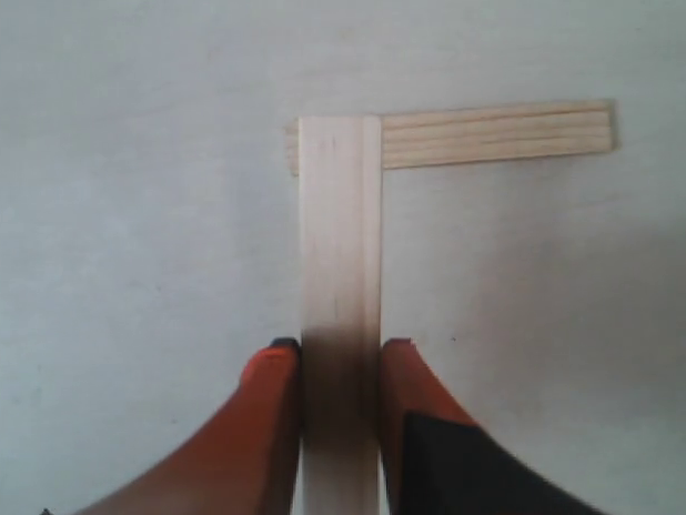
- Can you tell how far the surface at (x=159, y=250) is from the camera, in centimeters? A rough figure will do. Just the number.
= 19
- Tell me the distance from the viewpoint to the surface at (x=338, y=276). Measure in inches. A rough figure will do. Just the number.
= 4
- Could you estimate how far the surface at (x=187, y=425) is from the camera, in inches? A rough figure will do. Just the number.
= 8
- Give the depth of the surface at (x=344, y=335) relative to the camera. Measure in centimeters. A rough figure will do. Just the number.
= 11
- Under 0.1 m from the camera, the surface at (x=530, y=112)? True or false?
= false
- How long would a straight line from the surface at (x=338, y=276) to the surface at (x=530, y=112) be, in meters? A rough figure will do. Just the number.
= 0.12
